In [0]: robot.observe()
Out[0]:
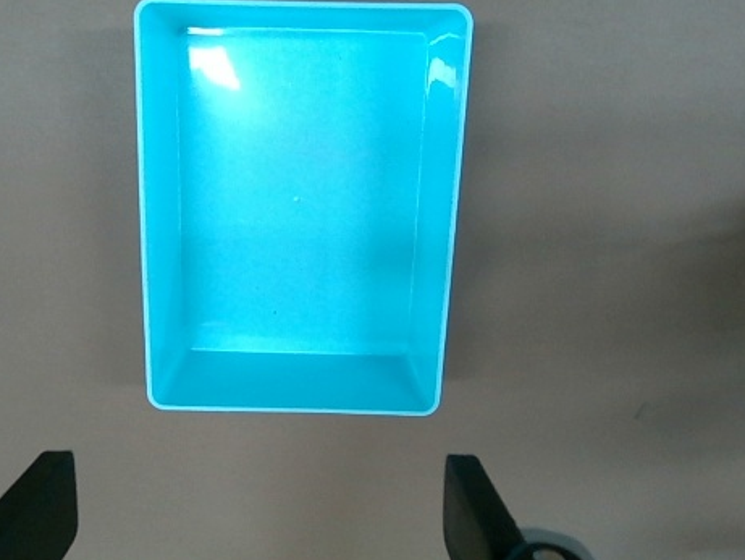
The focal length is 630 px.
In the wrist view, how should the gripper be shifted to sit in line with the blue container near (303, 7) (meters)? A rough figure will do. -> Right: 0.01 meters, then up: 0.21 meters
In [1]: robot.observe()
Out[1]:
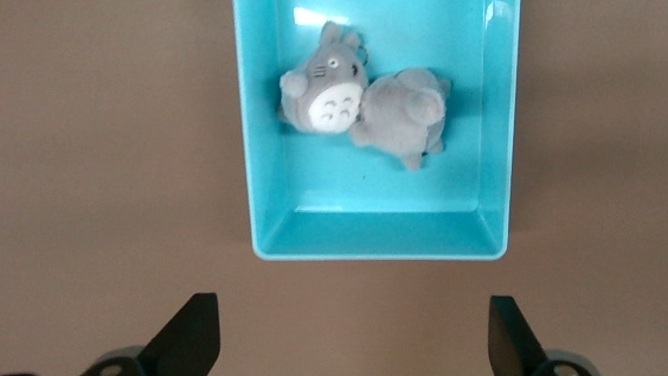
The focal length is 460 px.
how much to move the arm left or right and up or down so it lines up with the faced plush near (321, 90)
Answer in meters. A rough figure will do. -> Left: 0.05 meters, then up: 0.09 meters
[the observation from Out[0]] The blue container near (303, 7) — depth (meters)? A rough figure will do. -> 0.45 meters
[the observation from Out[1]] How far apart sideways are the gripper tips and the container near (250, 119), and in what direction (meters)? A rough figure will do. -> Left: 0.11 meters
